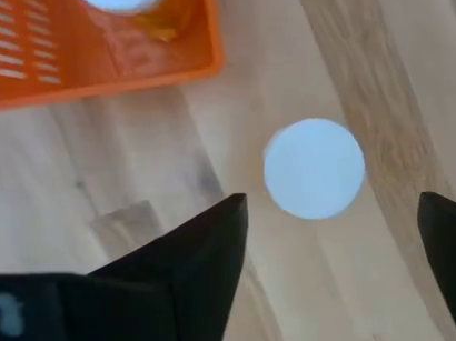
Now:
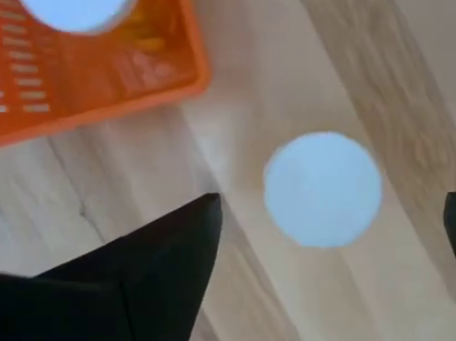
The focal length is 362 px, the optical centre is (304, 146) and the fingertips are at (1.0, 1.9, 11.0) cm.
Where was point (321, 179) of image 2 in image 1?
[314, 159]
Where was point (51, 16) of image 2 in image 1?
out of view
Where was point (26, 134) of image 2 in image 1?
[39, 100]
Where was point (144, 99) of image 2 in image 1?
[155, 78]
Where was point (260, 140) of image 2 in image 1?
[254, 129]
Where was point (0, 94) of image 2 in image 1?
[20, 62]
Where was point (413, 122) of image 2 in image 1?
[392, 126]
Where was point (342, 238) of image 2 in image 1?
[327, 212]
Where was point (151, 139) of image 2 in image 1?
[154, 120]
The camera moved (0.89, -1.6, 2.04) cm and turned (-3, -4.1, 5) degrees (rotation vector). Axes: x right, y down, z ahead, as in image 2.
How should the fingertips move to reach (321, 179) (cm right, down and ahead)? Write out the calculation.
In image 1: (314, 159)
Lens distortion: small
Without the rotation = (314, 159) rotated by (3, 4.1, -5) degrees = (340, 138)
Shift in y = 138 - 179 = -41 px
Pixels from centre = 138 - 146 = -8 px
Depth = (focal length * move down - pixels from centre * move ahead) / shift = (362 * (-1.6) - (-8) * 2.04) / (-41) = (-579.2 - (-16.32)) / (-41) = -562.88 / (-41) = 13.7 cm
Right of the camera = (x - centre x) * depth / focal length = (321 - 304) * 13.7 / 362 = 0.6 cm
Down from the camera = (y - centre y) * depth / focal length = (179 - 146) * 13.7 / 362 = 1.2 cm
From the fingertips = (right, down, depth) - fingertips = (0.6, 1.2, 13.7) - (1.0, 1.9, 11.0) = (-0.4, -0.7, 2.7) cm
Would the fingertips close on that exact spot? no
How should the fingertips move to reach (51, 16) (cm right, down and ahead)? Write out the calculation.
In image 1: out of view, so can't triangulate
Depth: about 13.1 cm
Right of the camera: about -9.3 cm
Down from the camera: about -4.8 cm
From the fingertips = (right, down, depth) - fingertips = (-9.3, -4.8, 13.1) - (1.0, 1.9, 11.0) = (-10.3, -6.7, 2.1) cm
Would the fingertips close on that exact spot? no
